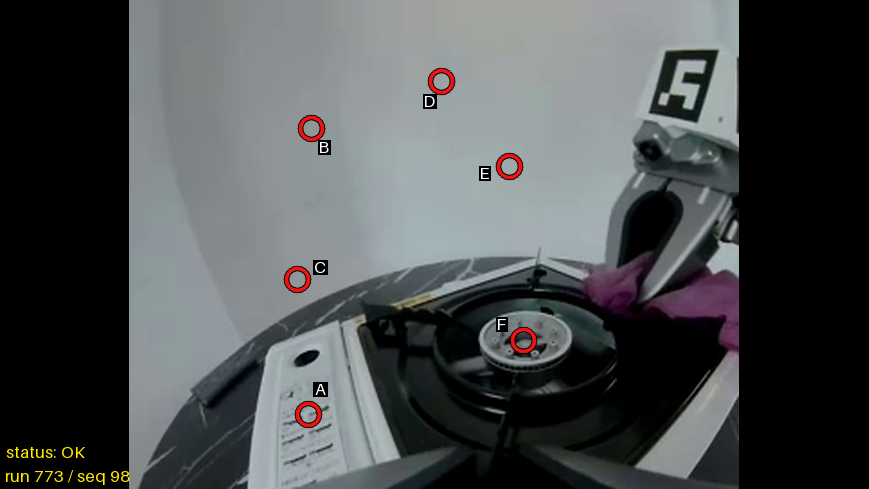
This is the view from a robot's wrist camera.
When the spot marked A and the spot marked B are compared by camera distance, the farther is the spot marked B.
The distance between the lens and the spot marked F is 184 mm.
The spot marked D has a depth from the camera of 747 mm.
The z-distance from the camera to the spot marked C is 843 mm.
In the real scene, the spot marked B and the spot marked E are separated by 568 mm, point to point.
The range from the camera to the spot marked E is 822 mm.
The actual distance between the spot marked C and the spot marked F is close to 825 mm.
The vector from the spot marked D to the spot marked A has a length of 823 mm.
